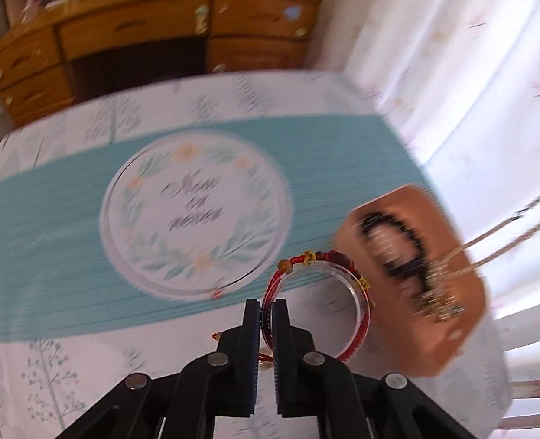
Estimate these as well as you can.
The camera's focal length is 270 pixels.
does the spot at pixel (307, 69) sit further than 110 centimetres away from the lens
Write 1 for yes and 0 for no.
0

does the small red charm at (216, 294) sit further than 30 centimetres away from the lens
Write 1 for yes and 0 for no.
0

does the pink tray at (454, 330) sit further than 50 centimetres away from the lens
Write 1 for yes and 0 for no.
0

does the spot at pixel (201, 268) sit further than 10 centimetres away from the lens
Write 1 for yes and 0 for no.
1

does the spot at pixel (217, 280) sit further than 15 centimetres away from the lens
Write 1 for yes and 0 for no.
1

